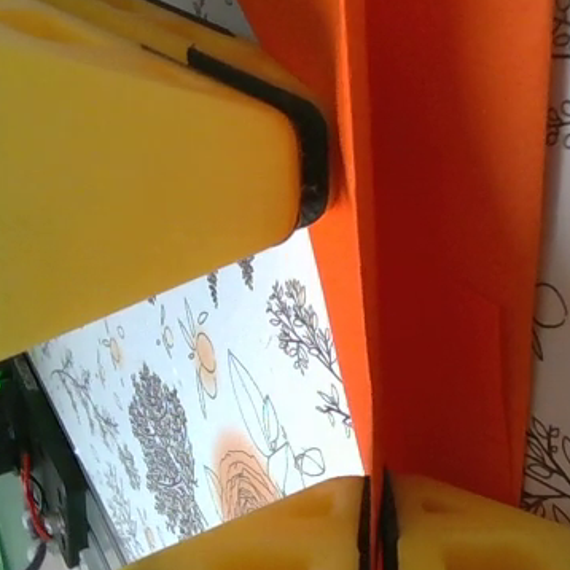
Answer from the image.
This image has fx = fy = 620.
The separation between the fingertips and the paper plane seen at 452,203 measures 5 centimeters.
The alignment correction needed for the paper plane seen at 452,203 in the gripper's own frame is 1 centimeter to the right and 5 centimeters up.
